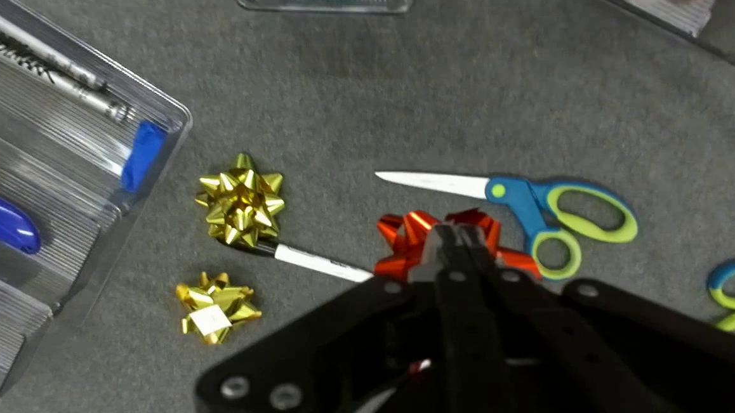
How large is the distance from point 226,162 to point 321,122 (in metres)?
0.08

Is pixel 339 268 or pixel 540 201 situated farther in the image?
pixel 339 268

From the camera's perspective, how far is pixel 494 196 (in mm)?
357

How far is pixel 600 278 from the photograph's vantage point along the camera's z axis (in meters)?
0.38

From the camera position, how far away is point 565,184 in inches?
13.74

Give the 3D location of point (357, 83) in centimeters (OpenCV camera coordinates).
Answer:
(-0.7, -9.1, 34.4)

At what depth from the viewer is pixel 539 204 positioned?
0.36 metres

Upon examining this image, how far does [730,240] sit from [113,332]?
1.739 feet

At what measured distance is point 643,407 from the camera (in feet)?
0.24

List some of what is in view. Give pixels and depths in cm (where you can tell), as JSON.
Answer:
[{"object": "shiny red bow", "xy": [408, 229]}, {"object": "white marker", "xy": [319, 262], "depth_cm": 38.5}]

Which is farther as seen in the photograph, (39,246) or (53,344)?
(53,344)

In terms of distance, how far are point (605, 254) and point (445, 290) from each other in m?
0.31

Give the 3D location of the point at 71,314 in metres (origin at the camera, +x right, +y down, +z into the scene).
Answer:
(-0.264, 0.097, 0.420)

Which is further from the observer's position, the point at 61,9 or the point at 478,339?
the point at 61,9

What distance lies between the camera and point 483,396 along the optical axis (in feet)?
0.25

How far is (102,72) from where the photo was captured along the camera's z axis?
0.35m

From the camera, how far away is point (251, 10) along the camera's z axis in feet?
1.08

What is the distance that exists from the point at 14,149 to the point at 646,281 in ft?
1.67
